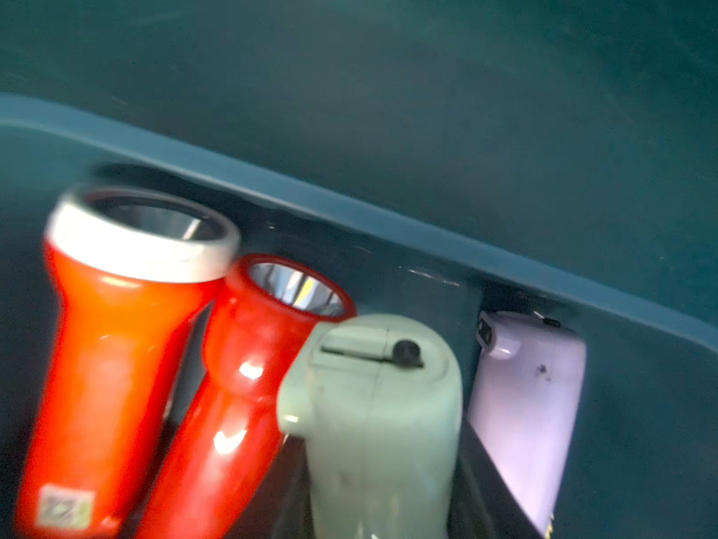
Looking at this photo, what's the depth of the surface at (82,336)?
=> The surface at (82,336) sits about 93 millimetres away.
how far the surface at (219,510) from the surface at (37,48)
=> About 174 millimetres apart.
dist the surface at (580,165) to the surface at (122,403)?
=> 203 millimetres or so.
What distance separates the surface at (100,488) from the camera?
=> 107 millimetres or so.
